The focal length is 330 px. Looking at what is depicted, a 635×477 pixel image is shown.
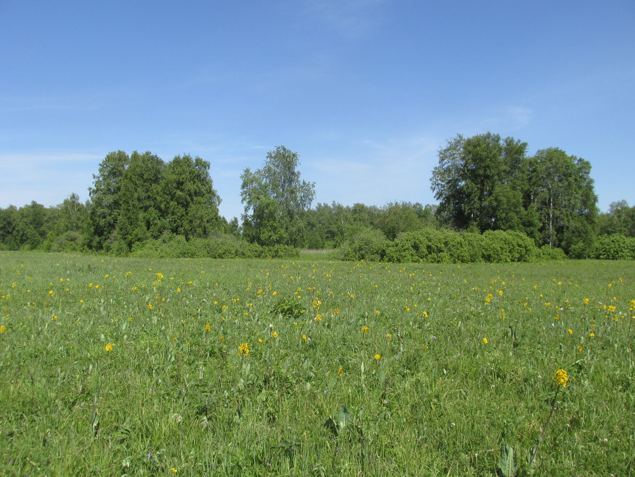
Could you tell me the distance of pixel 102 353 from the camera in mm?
3607

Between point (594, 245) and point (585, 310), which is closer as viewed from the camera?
point (585, 310)

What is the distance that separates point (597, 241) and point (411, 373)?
166 feet

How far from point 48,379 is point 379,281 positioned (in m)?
8.38

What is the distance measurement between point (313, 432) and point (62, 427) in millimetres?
1794

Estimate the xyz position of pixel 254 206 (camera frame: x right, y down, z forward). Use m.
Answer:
(-7.02, -3.59, 36.31)

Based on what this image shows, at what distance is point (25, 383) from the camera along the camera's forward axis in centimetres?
281

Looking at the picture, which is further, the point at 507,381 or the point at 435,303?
the point at 435,303

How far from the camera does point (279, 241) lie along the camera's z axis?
36469 mm

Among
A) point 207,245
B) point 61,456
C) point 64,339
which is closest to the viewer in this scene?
point 61,456

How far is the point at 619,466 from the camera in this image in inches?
83.9

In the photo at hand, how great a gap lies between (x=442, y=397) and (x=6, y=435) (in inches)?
129

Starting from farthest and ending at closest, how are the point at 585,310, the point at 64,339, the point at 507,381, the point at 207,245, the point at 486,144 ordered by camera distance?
the point at 486,144 → the point at 207,245 → the point at 585,310 → the point at 64,339 → the point at 507,381

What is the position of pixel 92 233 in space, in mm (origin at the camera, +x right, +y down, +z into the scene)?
(-31178, -760, 45094)

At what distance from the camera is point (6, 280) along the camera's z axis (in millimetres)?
9125

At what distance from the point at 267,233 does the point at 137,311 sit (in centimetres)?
3022

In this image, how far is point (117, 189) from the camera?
45.5 m

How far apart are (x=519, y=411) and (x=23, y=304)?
7990 millimetres

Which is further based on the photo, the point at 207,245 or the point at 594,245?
the point at 594,245

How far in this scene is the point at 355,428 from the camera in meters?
2.41

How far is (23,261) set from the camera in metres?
18.6

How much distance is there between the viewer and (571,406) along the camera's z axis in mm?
2811

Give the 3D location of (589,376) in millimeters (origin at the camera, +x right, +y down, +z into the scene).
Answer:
(2859, 1444, 3418)
